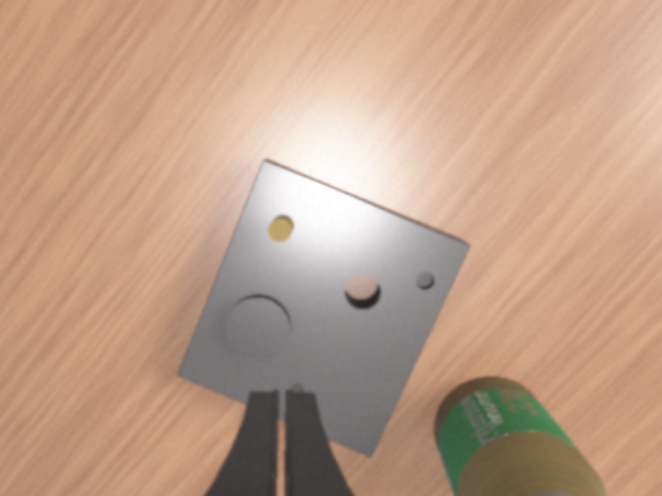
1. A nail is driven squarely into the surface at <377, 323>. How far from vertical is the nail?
about 0 degrees
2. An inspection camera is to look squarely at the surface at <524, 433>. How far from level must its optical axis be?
about 0 degrees
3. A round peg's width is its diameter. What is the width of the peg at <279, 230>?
about 0.9 cm
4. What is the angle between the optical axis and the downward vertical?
about 8 degrees
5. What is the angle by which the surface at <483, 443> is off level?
about 89 degrees
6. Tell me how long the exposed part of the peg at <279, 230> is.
about 1.6 cm
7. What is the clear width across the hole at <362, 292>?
about 1.4 cm
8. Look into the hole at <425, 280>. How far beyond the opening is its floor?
about 0.6 cm
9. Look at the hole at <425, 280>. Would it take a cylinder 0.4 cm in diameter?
yep
